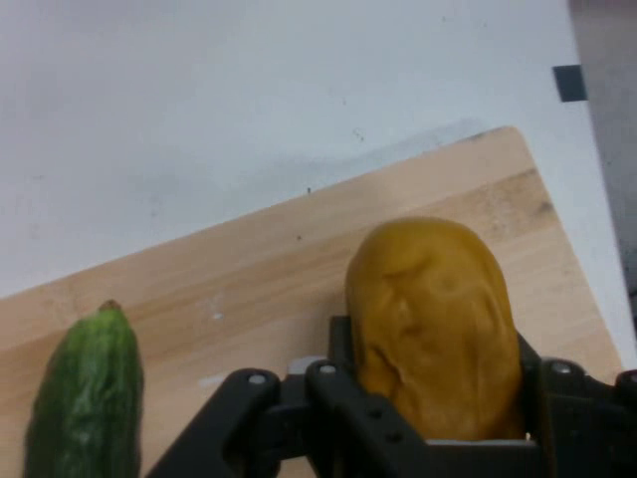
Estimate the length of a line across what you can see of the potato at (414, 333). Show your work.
Real size ≈ 4.1 cm
Opposite edges: (353, 340), (513, 322)
Apparent size = √((513 − 353)² + (340 − 322)²) = 161 px
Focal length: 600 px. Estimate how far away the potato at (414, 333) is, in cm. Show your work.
Depth = focal length × real size / apparent size = 600 × 4.1 / 161 = 15.3 cm
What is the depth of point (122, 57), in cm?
27.2
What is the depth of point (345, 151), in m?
0.268
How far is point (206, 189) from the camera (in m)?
0.262
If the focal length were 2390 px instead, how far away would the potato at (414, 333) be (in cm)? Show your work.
Depth = focal length × real size / apparent size = 2390 × 4.1 / 161 = 60.9 cm
